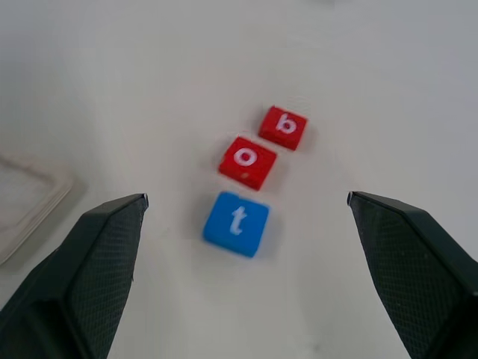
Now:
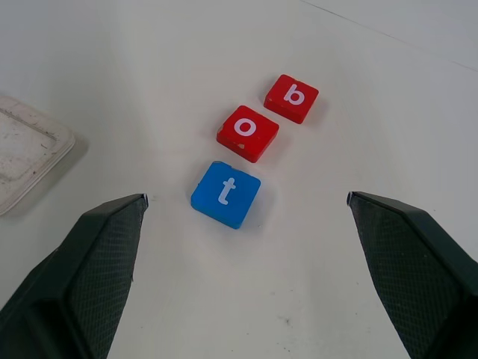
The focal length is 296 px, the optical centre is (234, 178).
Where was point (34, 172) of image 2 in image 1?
[32, 217]
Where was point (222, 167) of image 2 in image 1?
[230, 197]
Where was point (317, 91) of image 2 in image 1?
[306, 119]
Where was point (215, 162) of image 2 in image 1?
[222, 193]
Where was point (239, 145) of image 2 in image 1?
[242, 174]
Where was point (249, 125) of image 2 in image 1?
[248, 155]
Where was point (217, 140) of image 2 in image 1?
[220, 171]
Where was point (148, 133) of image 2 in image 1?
[149, 169]
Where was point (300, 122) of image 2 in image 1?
[294, 149]
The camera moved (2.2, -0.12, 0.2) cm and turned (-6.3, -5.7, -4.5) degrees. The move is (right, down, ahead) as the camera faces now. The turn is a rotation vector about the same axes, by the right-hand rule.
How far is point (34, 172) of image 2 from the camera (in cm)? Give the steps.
In image 1: (32, 217)
Lens distortion: small
With the camera's turn undone = (32, 217) rotated by (6.3, 5.7, 4.5) degrees = (72, 169)
Parallax in x = 72 - 34 = 38 px
Pixels from centre = 72 - 234 = -162 px
Depth = (focal length * move right - pixels from centre * move ahead) / parallax = (296 * 2.2 - (-162) * 0.2) / 38 = (651.2 - (-32.4)) / 38 = 683.6 / 38 = 18.0 cm
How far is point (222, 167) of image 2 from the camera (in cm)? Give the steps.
In image 1: (230, 197)
Lens distortion: small
With the camera's turn undone = (230, 197) rotated by (6.3, 5.7, 4.5) degrees = (259, 165)
Parallax in x = 259 - 222 = 37 px
Pixels from centre = 259 - 234 = 25 px
Depth = (focal length * move right - pixels from centre * move ahead) / parallax = (296 * 2.2 - 25 * 0.2) / 37 = (651.2 - 5) / 37 = 646.2 / 37 = 17.5 cm
